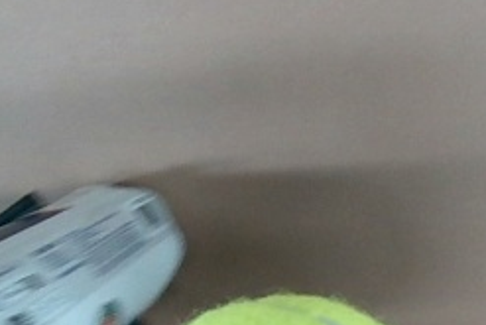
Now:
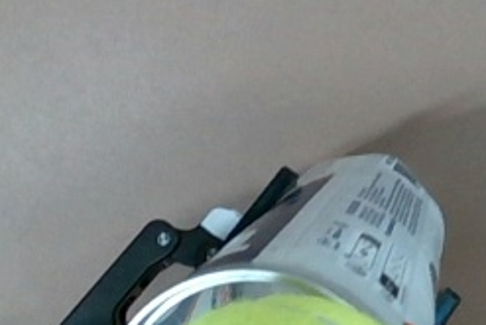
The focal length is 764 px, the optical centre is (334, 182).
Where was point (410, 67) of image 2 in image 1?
[183, 124]
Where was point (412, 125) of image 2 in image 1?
[175, 171]
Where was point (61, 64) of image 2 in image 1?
out of view
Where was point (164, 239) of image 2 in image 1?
out of view
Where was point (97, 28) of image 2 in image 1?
out of view
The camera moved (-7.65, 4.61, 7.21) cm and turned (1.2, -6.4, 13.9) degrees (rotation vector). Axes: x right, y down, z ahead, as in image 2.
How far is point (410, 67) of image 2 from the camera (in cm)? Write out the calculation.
Same point in image 1: (183, 124)
Lens distortion: small
Without the rotation = (183, 124) rotated by (-1.2, 6.4, -13.9) degrees = (262, 168)
Parallax in x = 262 − 410 = -148 px
Pixels from centre = 262 − 334 = -72 px
Depth = (focal length × move right − pixels from centre × move ahead) / parallax = (764 × (-7.65) − (-72) × 7.21) / (-148) = (-5844.6 − (-519.12)) / (-148) = -5325.48 / (-148) = 36.0 cm
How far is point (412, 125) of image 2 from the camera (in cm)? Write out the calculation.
Same point in image 1: (175, 171)
Lens distortion: small
Without the rotation = (175, 171) rotated by (-1.2, 6.4, -13.9) degrees = (265, 215)
Parallax in x = 265 − 412 = -147 px
Pixels from centre = 265 − 334 = -69 px
Depth = (focal length × move right − pixels from centre × move ahead) / parallax = (764 × (-7.65) − (-69) × 7.21) / (-147) = (-5844.6 − (-497.49)) / (-147) = -5347.11 / (-147) = 36.4 cm
